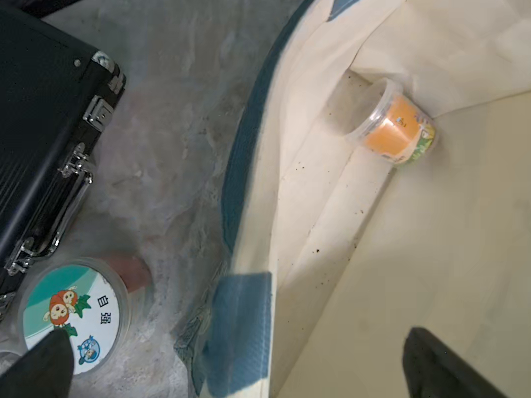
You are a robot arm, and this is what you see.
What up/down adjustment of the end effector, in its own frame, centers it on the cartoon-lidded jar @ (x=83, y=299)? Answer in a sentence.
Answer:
It's 12.2 centimeters down.
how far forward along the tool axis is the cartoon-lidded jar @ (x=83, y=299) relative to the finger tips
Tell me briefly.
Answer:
11.8 centimeters or so.
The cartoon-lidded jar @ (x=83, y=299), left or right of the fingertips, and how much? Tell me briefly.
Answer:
Something like 11.8 centimeters left.
